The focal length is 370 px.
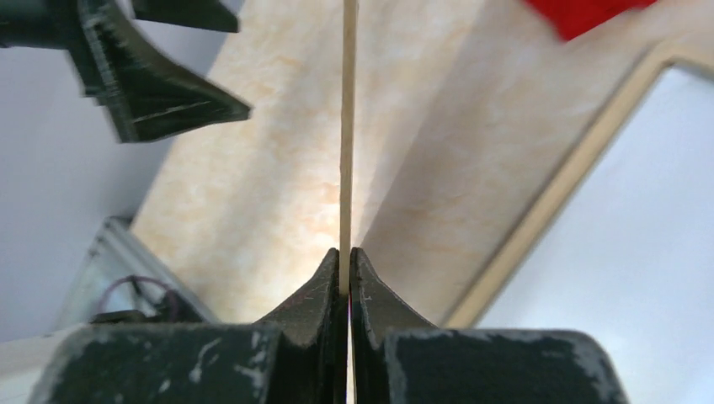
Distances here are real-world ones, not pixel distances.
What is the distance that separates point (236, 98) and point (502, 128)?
283mm

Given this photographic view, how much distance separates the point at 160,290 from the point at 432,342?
640 millimetres

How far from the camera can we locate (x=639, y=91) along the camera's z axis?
347 mm

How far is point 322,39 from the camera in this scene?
51.8 centimetres

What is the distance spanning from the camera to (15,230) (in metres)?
0.543

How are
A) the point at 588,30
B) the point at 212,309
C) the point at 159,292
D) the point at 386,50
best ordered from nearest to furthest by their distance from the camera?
the point at 588,30 < the point at 386,50 < the point at 212,309 < the point at 159,292

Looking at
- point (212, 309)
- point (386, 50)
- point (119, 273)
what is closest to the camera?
point (386, 50)

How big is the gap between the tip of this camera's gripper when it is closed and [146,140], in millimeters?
173

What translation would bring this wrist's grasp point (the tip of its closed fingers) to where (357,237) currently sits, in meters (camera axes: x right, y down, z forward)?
(0.004, 0.020, 0.300)

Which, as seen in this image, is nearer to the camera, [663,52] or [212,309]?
[663,52]

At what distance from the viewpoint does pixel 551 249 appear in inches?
14.15

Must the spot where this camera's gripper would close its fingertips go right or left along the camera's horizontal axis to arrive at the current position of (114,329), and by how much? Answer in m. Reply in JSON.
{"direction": "left", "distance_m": 0.018}

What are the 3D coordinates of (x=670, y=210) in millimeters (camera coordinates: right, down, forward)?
(283, 6, 324)

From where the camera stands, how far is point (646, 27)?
1.164 feet

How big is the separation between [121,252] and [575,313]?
2.231 ft

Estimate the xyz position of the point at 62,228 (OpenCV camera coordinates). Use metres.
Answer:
(-0.489, 0.040, 0.597)

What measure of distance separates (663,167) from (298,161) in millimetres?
403

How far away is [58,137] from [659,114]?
74.8cm

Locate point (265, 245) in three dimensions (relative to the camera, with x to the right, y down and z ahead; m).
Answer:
(-0.127, 0.057, 0.506)

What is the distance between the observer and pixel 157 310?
1.841 ft

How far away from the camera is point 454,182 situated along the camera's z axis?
1.345 ft

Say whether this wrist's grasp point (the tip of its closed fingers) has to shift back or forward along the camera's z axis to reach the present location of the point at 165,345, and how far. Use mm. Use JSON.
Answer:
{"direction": "back", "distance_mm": 117}

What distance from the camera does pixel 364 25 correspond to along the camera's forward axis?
0.493m

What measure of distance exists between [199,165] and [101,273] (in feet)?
0.923

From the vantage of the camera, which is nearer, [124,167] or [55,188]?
[55,188]

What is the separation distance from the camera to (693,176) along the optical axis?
322mm

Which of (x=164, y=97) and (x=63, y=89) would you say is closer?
(x=164, y=97)
